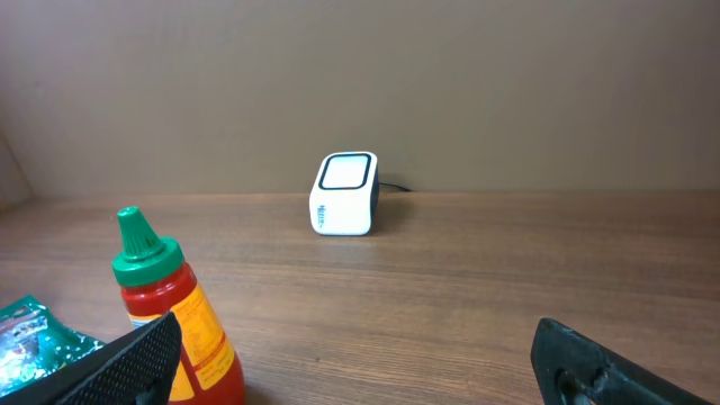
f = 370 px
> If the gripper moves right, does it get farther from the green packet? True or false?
true
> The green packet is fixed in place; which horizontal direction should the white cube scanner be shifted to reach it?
left
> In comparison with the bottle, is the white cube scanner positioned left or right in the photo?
right
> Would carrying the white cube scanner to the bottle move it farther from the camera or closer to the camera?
closer
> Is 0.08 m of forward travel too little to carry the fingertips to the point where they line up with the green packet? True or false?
true
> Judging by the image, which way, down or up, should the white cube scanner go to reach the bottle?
down
